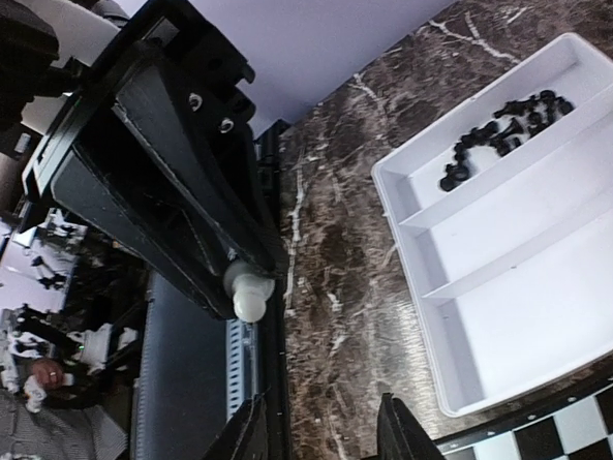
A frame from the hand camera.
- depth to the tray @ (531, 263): 25.8 centimetres
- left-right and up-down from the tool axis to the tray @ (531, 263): Right: 17.3 centimetres; down: 4.4 centimetres
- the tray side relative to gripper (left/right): Right
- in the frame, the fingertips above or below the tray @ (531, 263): Below
